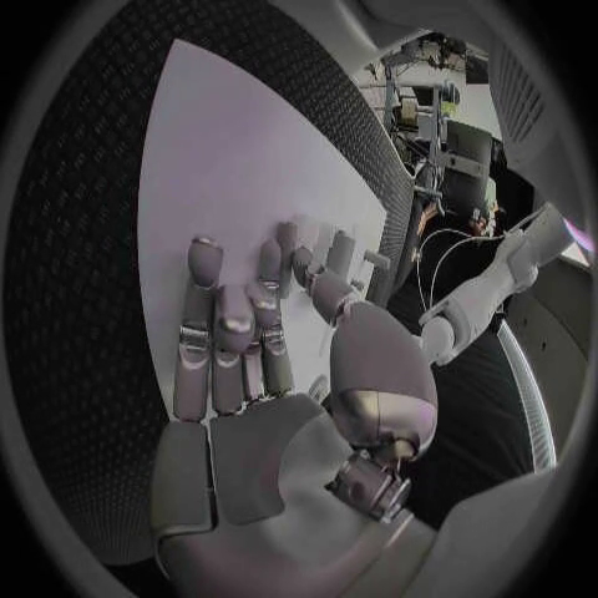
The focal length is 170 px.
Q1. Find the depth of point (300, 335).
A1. approx. 20.5 centimetres

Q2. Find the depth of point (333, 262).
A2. approx. 16.4 centimetres

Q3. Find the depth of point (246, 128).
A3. approx. 8.3 centimetres

